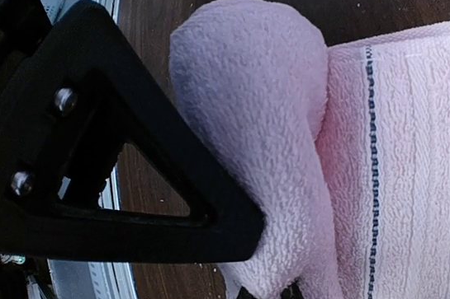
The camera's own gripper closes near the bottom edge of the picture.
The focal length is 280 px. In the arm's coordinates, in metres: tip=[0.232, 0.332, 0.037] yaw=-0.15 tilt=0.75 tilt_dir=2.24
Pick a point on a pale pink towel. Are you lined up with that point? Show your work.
Pale pink towel: pixel (376, 148)
Spot straight below the gripper: (303, 274)
Error right in the picture ~ 0.033 m
Error up in the picture ~ 0.054 m
Picture right, in the arm's axes = (cos(yaw), sin(yaw)) = (cos(-0.15), sin(-0.15)) = (0.989, -0.149)
Picture up, in the arm's axes = (-sin(yaw), cos(yaw)) = (0.149, 0.989)
Move = error right * picture right + error up * picture up = 0.033 * (0.989, -0.149) + 0.054 * (0.149, 0.989) = (0.041, 0.048) m
New position = tip + move = (0.232, 0.332) + (0.041, 0.048) = (0.273, 0.380) m
Length of the move = sqrt(0.041**2 + 0.048**2) = 0.063 m
Lined up (within 0.02 m)? 0.063 >= 0.02, so no
